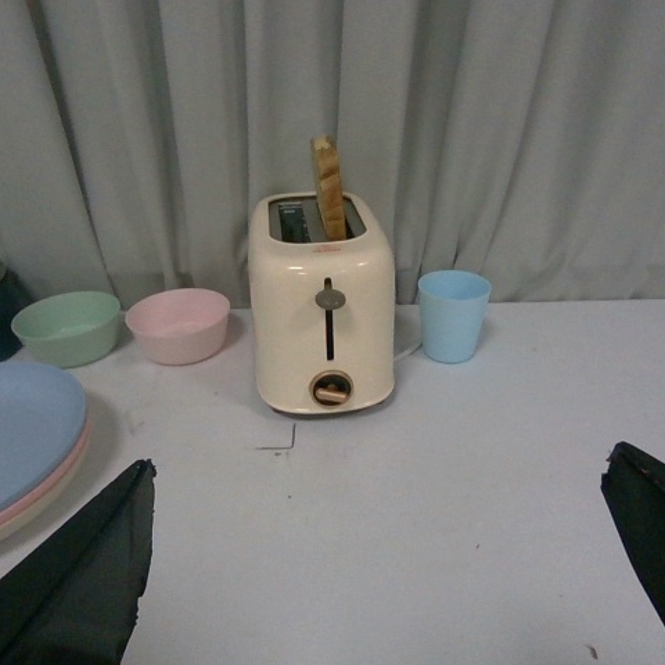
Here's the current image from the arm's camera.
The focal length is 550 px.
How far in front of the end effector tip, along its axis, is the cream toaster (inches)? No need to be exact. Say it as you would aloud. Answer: thirteen inches
